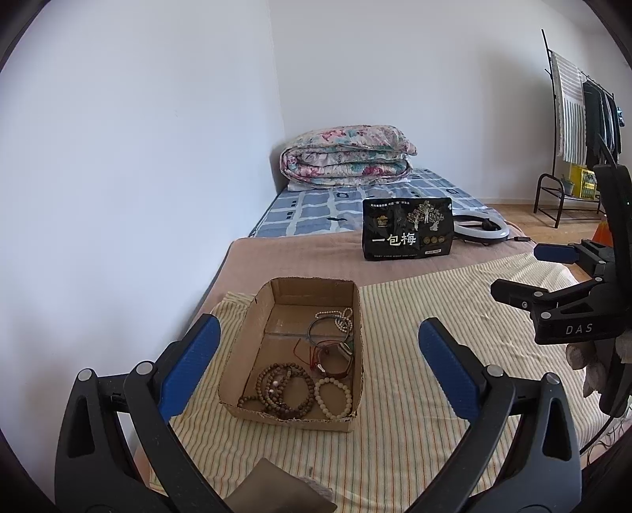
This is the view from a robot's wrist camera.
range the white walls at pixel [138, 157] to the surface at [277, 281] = 35.7 cm
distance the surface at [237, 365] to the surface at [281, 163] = 109.1 cm
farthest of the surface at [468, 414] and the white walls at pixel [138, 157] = the white walls at pixel [138, 157]
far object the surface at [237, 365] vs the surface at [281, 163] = the surface at [281, 163]
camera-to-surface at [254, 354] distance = 35.9 cm
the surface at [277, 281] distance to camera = 45.3 cm
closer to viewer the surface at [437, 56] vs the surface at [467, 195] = the surface at [467, 195]
